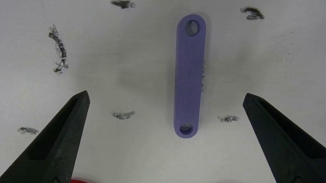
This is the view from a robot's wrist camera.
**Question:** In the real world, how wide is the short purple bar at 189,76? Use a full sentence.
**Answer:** The estimated width of the short purple bar at 189,76 is 2.0 centimeters.

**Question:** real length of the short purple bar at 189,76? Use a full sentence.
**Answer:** The estimate for the length of the short purple bar at 189,76 is 8.8 centimeters.

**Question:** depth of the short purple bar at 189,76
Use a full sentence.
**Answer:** From where the picture was taken, the short purple bar at 189,76 is about 13.9 centimeters away.

